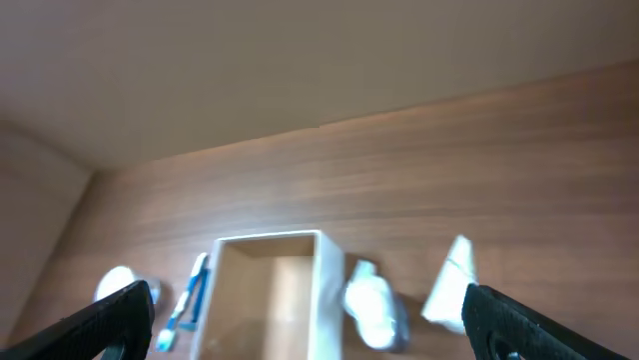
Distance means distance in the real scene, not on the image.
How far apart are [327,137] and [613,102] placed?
474mm

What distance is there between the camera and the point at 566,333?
64 millimetres

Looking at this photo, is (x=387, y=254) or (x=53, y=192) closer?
(x=387, y=254)

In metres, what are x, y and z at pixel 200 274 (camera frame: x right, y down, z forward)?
(-0.233, 0.191, 0.647)

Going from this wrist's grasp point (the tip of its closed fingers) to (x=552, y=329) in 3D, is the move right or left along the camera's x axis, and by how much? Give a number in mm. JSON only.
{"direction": "right", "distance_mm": 48}

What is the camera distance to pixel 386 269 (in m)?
0.50

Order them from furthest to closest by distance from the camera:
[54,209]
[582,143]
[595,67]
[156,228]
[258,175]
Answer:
[54,209]
[156,228]
[258,175]
[595,67]
[582,143]

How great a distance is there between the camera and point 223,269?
0.53 m

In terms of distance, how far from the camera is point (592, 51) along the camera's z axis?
1.652 ft

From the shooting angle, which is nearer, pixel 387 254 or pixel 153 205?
pixel 387 254

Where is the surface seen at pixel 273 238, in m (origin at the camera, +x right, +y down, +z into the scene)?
(-0.068, 0.093, 0.508)

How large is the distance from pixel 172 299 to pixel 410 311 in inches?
18.29

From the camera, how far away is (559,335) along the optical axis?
2.48 inches

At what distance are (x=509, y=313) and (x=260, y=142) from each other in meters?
0.73

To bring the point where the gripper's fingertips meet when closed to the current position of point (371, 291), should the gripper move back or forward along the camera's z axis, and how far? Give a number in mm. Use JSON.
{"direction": "forward", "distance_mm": 283}

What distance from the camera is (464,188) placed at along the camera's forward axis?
20.33 inches

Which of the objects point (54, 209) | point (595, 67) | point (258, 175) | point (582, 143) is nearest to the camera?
point (582, 143)

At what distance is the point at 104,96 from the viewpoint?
0.70 m

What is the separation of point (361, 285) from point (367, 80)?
0.38 m

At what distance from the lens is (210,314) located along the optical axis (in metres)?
0.48

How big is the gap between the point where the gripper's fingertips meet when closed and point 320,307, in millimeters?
356

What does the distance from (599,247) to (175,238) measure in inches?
29.57

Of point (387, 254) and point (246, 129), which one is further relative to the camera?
point (246, 129)

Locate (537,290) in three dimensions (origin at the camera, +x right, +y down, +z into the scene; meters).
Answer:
(0.284, 0.143, 0.412)

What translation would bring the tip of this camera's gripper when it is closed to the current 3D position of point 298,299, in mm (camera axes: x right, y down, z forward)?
(-31, 165, 441)

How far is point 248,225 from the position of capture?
659 mm

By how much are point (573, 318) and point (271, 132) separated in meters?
0.62
